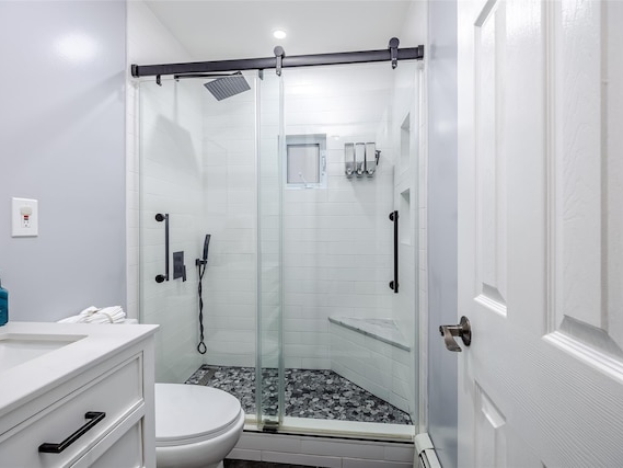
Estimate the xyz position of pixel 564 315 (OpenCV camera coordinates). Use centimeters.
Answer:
(34, 11, 41)

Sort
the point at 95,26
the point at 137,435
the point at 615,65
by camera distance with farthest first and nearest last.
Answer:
the point at 95,26, the point at 137,435, the point at 615,65

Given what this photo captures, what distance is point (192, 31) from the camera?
6.56 feet

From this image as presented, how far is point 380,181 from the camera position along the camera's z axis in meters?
2.09

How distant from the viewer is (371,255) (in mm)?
2037

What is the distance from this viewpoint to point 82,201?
1.30m

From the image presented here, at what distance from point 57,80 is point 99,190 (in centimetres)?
46

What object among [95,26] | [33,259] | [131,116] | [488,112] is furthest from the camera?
[131,116]

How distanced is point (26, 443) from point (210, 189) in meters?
1.67

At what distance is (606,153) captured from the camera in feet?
1.09

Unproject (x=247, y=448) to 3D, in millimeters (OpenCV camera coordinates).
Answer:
(-329, 1114, 1566)

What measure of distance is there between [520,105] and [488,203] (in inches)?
7.7

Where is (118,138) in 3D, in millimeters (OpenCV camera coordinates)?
(-986, -487, 1549)

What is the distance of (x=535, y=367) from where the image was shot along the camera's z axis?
0.46 meters

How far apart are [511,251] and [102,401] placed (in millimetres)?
870

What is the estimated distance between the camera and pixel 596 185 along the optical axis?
0.35m

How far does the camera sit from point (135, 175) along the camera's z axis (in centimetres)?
168

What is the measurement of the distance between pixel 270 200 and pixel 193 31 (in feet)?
4.17

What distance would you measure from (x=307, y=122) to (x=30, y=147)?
147cm

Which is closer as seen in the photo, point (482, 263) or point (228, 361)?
point (482, 263)

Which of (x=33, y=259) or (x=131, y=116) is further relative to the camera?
(x=131, y=116)

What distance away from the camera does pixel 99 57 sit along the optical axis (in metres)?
1.39
